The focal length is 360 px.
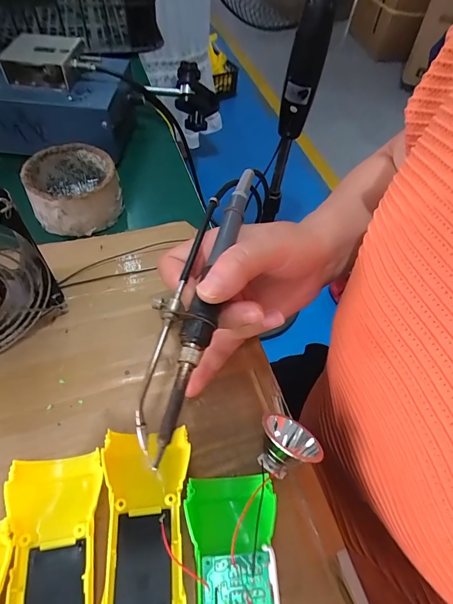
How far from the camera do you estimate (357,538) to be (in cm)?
27.5

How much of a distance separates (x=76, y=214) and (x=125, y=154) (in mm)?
123

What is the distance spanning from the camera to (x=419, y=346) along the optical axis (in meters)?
0.202

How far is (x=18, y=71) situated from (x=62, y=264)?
239mm

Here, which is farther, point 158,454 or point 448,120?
point 448,120

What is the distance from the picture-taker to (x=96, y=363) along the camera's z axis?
0.901ft

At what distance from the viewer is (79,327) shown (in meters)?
0.293

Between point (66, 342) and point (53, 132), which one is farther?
point (53, 132)

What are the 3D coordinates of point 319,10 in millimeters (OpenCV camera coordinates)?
(142, -445, 544)

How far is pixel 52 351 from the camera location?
27.9cm

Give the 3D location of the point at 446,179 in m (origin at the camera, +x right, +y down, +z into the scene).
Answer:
(0.128, -0.071, 0.208)

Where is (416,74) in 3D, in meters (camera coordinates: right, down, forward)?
(0.979, -1.171, 1.832)

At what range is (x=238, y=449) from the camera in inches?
9.76

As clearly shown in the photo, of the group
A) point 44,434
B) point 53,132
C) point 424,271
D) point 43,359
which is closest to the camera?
point 424,271

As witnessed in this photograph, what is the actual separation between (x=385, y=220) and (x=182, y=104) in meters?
0.340

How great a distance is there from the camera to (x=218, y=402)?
26.5 centimetres

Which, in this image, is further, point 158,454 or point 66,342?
point 66,342

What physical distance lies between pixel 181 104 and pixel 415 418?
0.446 m

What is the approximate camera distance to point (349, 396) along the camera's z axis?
0.815 ft

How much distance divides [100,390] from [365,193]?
291mm

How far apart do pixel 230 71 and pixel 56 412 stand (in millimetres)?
1914

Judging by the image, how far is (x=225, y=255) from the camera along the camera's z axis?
0.715 feet

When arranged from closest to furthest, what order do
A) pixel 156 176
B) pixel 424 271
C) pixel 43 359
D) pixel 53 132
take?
pixel 424 271, pixel 43 359, pixel 53 132, pixel 156 176
